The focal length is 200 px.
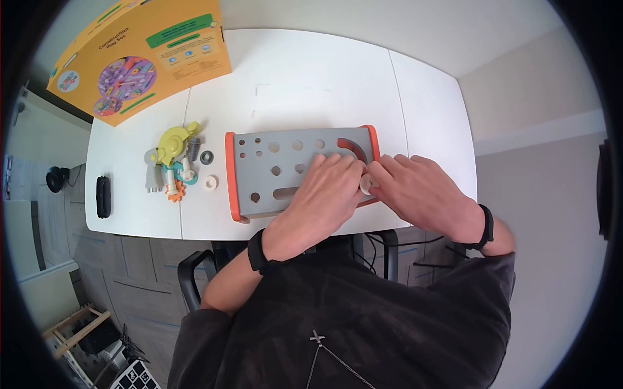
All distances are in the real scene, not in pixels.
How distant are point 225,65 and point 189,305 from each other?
60.5 centimetres

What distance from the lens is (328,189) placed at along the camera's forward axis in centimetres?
24.5

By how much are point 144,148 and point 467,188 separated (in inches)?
40.56

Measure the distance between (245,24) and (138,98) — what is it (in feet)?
1.202

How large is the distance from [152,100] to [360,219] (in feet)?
2.065

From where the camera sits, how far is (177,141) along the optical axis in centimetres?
36.5

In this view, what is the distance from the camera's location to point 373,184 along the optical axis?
0.965 ft

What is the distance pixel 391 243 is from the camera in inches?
19.47

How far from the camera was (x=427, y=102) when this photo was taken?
56.0 cm

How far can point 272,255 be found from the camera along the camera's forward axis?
0.775 feet

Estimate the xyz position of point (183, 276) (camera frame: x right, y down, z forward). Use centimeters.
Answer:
(-30.3, 21.0, 38.3)

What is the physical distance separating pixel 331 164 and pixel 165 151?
37.2 cm

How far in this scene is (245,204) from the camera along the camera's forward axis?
0.934 feet

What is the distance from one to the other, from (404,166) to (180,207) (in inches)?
18.14

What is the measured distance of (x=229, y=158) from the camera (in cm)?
27.3

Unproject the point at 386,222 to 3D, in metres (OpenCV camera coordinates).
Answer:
(0.204, 0.085, 0.492)

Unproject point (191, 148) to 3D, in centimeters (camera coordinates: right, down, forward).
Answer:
(-26.8, -9.6, 39.4)

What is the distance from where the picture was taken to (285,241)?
23.4cm
